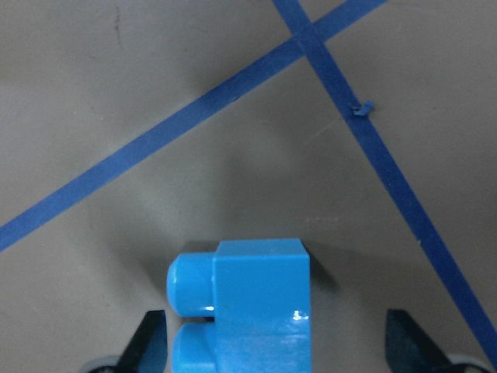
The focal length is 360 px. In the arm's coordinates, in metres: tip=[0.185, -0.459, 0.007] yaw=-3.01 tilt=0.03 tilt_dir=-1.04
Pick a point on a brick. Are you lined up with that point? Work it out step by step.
Brick: at (245, 311)
Where the gripper would land: (278, 316)
Offset right in the image ~ -0.014 m
Offset up in the image ~ 0.011 m
Image right, in the arm's axes = (cos(yaw), sin(yaw)) = (cos(-3.01), sin(-3.01)) = (-0.991, -0.131)
Image up, in the arm's axes = (-sin(yaw), cos(yaw)) = (0.131, -0.991)
Move = offset right * image right + offset up * image up = -0.014 * (-0.991, -0.131) + 0.011 * (0.131, -0.991) = (0.015, -0.009) m
Target = tip + move = (0.185, -0.459) + (0.015, -0.009) = (0.200, -0.468) m
Distance to move = sqrt(0.015**2 + (-0.009)**2) = 0.017 m
Lined up (within 0.02 m)? 0.017 < 0.02, so yes
